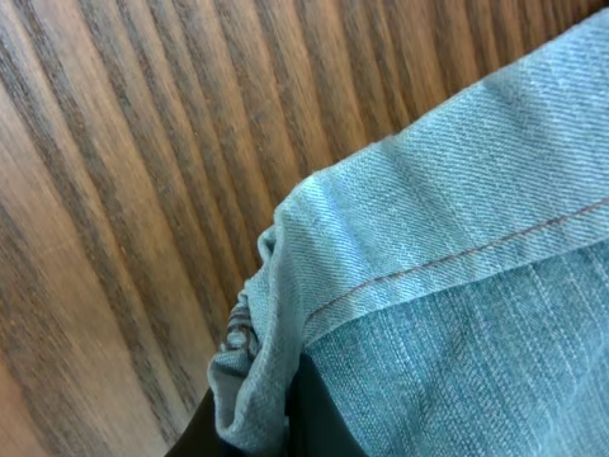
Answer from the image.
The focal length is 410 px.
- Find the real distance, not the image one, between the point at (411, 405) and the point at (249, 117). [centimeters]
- roughly 7.5 centimeters
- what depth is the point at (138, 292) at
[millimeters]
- roughly 91 millimeters
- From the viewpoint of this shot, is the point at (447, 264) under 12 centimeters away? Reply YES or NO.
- YES
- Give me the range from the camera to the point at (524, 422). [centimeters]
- roughly 10.3 centimeters
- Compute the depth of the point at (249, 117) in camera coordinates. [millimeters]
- roughly 85 millimeters
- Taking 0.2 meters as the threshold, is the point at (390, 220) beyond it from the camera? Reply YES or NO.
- NO
